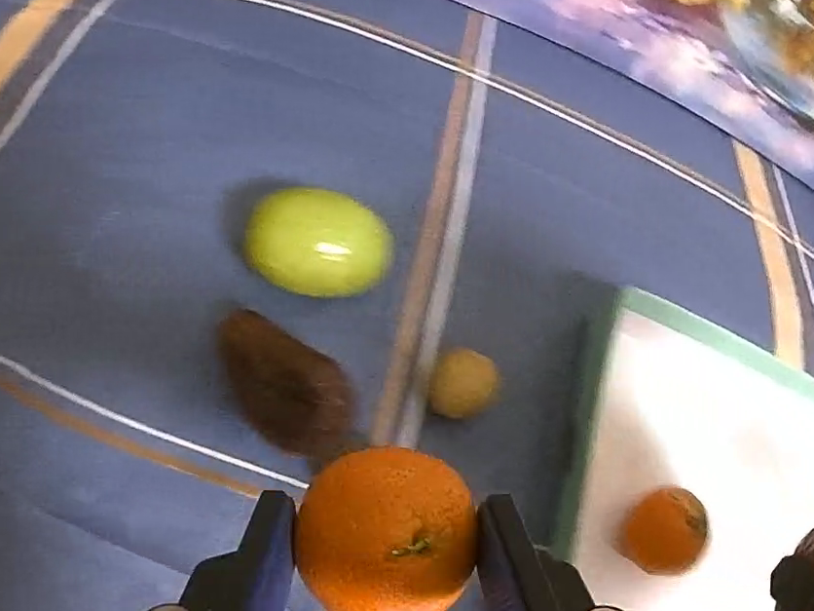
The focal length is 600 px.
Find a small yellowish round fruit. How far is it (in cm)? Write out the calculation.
Location: (464, 383)
Edges: (452, 420), (475, 351)
Apparent span = √((475 − 452)² + (420 − 351)²) = 73 px
Real span ≈ 2.6 cm
Distance from the camera = focal length × real span ÷ apparent span = 600 × 2.6 ÷ 73 = 21.4 cm
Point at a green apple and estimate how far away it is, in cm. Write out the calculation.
Location: (318, 242)
Edges: (245, 229), (393, 256)
Apparent span = √((393 − 245)² + (256 − 229)²) = 150 px
Real span ≈ 5.4 cm
Distance from the camera = focal length × real span ÷ apparent span = 600 × 5.4 ÷ 150 = 21.6 cm
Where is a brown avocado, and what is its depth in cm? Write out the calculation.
Location: (284, 381)
Edges: (255, 429), (307, 345)
Apparent span = √((307 − 255)² + (429 − 345)²) = 99 px
Real span ≈ 3.2 cm
Distance from the camera = focal length × real span ÷ apparent span = 600 × 3.2 ÷ 99 = 19.4 cm
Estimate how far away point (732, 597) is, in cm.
21.9
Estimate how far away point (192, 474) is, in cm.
18.8
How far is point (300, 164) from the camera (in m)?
0.241
